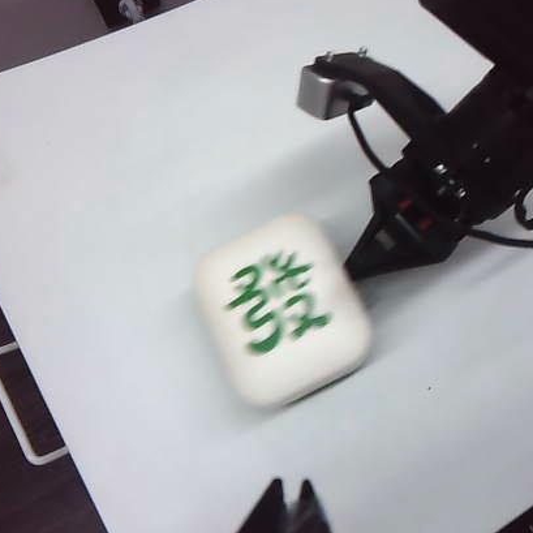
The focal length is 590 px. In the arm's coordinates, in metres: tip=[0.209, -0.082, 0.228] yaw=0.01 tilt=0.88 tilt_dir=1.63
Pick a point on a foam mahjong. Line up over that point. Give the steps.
Foam mahjong: pixel (284, 306)
Where the gripper would land: (351, 500)
Offset right in the image ≈ -0.037 m
Offset up in the image ≈ 0.101 m
Image right, in the arm's axes = (cos(yaw), sin(yaw)) = (cos(0.01), sin(0.01)) = (1.000, 0.010)
Image up, in the arm's axes = (-sin(yaw), cos(yaw)) = (-0.010, 1.000)
Move = offset right × image right + offset up × image up = -0.037 × (1.000, 0.010) + 0.101 × (-0.010, 1.000) = (-0.038, 0.101) m
Target = tip + move = (0.209, -0.082) + (-0.038, 0.101) = (0.171, 0.019) m
Length of the move = √((-0.038)² + 0.101²) = 0.108 m
Lined up before moving (within 0.02 m)? 0.108 ≥ 0.02, so no
